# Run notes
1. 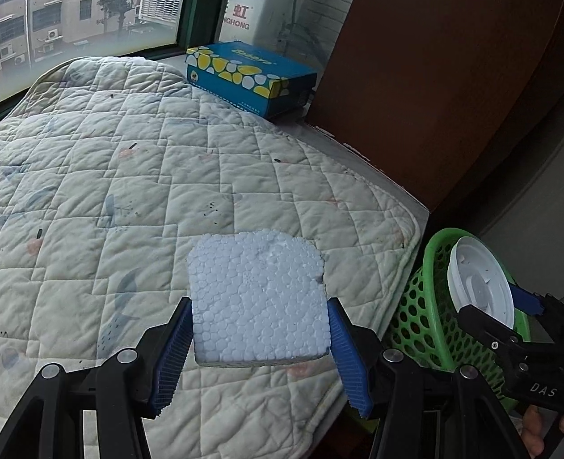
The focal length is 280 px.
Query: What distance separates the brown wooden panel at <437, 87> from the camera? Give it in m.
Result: 0.34
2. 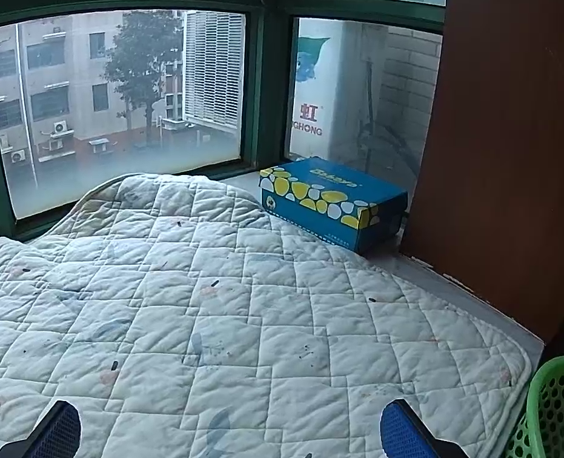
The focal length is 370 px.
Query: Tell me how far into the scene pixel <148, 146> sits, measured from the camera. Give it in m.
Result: 0.75
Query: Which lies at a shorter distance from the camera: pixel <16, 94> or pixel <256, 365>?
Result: pixel <256, 365>
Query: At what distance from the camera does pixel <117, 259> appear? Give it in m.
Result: 0.52
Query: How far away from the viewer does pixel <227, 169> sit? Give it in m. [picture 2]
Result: 0.89
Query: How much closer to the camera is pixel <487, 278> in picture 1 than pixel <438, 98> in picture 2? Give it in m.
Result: 0.30
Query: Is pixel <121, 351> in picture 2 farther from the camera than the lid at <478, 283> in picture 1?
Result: yep
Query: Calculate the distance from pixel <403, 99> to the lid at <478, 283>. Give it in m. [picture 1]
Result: 0.32
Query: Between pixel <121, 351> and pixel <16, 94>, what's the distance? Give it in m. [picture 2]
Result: 0.49
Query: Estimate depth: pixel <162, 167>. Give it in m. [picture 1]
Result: 0.33
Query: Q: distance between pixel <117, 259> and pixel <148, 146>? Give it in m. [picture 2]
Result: 0.32
